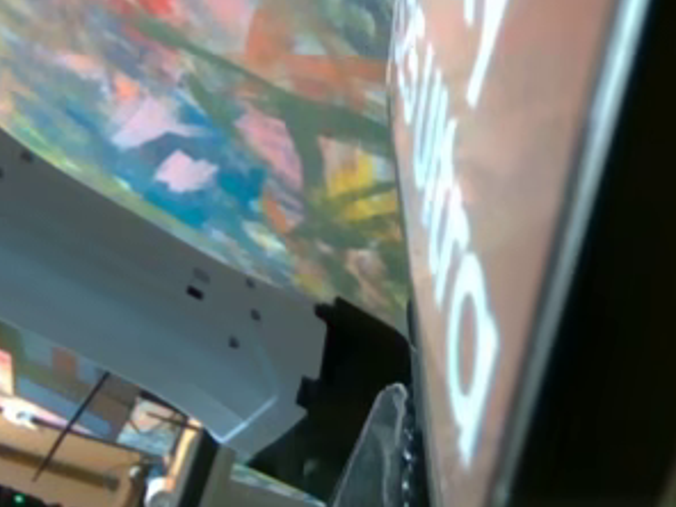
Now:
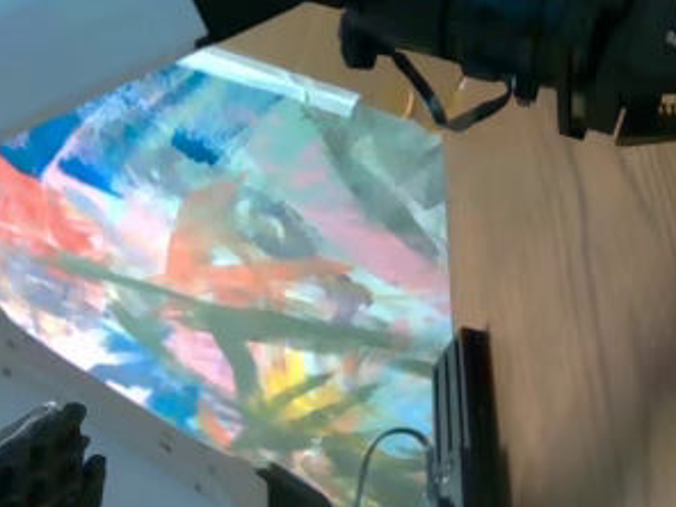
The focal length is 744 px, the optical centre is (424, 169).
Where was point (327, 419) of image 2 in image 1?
[387, 225]
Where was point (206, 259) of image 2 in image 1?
[289, 44]
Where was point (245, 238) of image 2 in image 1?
[332, 28]
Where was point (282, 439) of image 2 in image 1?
[340, 236]
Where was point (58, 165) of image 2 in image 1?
out of view
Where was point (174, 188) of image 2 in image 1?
out of view
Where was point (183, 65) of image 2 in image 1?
out of view
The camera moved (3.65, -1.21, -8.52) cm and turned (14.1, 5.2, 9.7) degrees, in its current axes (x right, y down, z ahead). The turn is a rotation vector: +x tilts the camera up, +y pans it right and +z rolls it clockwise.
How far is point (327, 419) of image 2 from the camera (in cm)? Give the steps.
Match in image 1: (387, 225)
Lens distortion: small
Corrected for the turn = (387, 225) rotated by (-14.1, -5.2, -9.7) degrees = (342, 429)
Disparity in x = 342 - 327 = 15 px
Pixels from centre = 342 - 424 = -82 px
Depth = (focal length * move right - pixels from centre * move ahead) / disparity = (744 * 3.65 - (-82) * (-8.52)) / 15 = (2715.6 - 698.64) / 15 = 2016.96 / 15 = 134.5 cm
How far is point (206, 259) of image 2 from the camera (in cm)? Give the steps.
Match in image 1: (289, 44)
Lens distortion: small
Corrected for the turn = (289, 44) rotated by (-14.1, -5.2, -9.7) degrees = (215, 258)
Disparity in x = 215 - 206 = 9 px, too small to triangulate
Estimated depth ≈ 109.4 cm
